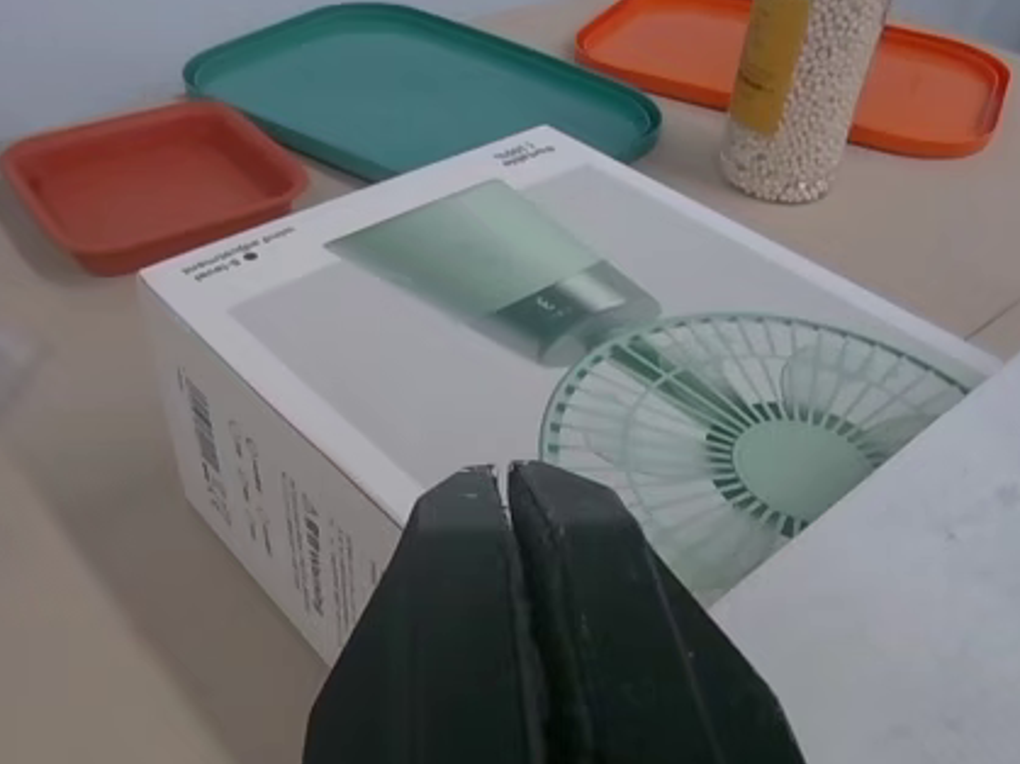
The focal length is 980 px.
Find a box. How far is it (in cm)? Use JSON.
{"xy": [514, 300], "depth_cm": 24.4}
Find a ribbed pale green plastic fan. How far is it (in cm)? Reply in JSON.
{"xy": [731, 427], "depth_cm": 21.4}
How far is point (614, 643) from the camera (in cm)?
6.6
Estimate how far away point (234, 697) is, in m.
0.265
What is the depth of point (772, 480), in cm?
20.3
